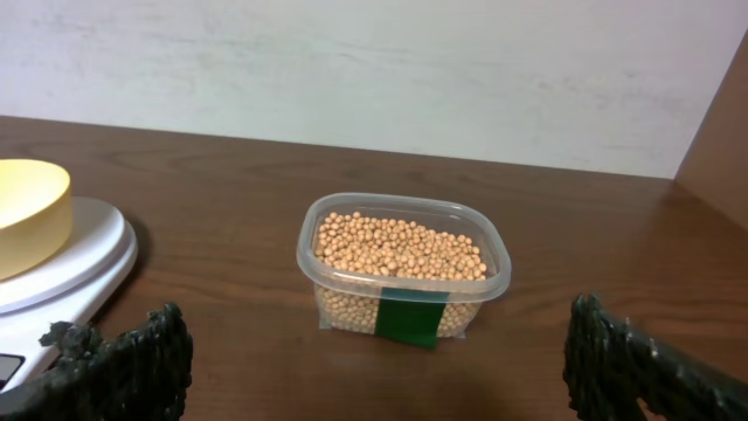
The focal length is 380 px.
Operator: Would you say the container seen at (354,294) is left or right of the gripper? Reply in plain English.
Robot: For the container seen at (354,294), it's left.
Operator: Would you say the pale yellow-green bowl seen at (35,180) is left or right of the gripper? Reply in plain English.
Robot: For the pale yellow-green bowl seen at (35,180), it's left.
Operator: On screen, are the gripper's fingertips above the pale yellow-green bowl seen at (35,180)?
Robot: No.
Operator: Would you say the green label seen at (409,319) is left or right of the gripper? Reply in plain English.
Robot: For the green label seen at (409,319), it's right.
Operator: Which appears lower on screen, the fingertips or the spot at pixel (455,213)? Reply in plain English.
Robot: In the camera image, the fingertips appear lower than the spot at pixel (455,213).
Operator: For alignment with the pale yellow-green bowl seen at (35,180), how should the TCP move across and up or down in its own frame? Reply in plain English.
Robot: The in-plane displacement from the gripper axis to the pale yellow-green bowl seen at (35,180) amounts to 27.6 cm to the left and 3.6 cm down.
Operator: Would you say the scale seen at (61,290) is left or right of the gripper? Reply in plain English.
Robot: For the scale seen at (61,290), it's left.
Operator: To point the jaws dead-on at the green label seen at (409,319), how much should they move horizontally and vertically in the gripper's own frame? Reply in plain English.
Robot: Aligning the claw with the green label seen at (409,319) in gripper coordinates takes 2.8 cm to the right and 11.8 cm down.
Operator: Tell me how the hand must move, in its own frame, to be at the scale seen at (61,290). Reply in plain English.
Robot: Measured from the fingertips in the gripper frame, the scale seen at (61,290) lies 22.1 cm to the left, 9.3 cm down and 14.5 cm forward.
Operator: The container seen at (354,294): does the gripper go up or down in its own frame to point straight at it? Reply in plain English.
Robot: To aim directly at the container seen at (354,294), the end effector must shift, in its own frame, down.
